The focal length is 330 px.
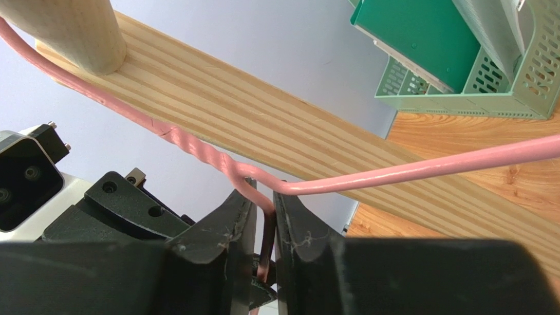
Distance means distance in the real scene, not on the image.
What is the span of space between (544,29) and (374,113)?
0.42 meters

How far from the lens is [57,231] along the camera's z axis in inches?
6.31

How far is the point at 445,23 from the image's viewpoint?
52.7 centimetres

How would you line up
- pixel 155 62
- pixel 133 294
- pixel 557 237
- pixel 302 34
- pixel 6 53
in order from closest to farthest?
pixel 133 294 < pixel 155 62 < pixel 557 237 < pixel 6 53 < pixel 302 34

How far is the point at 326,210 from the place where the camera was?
0.88 meters

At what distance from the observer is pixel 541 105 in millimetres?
505

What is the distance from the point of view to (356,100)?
33.73 inches

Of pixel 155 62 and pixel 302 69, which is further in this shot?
pixel 302 69

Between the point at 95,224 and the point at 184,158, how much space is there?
591mm

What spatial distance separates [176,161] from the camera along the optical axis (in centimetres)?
74.1

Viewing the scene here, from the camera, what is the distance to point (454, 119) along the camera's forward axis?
0.67 metres

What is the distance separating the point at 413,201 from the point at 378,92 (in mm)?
579

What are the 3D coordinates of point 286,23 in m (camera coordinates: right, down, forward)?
(0.016, -0.314, 0.770)

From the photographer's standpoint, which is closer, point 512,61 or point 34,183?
point 34,183

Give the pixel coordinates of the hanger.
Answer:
(440,167)

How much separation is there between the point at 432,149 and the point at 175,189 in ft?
1.84

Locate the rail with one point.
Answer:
(54, 4)

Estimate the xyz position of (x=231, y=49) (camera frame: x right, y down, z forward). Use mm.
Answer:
(-110, -245, 740)

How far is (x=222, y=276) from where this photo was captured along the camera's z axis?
61mm
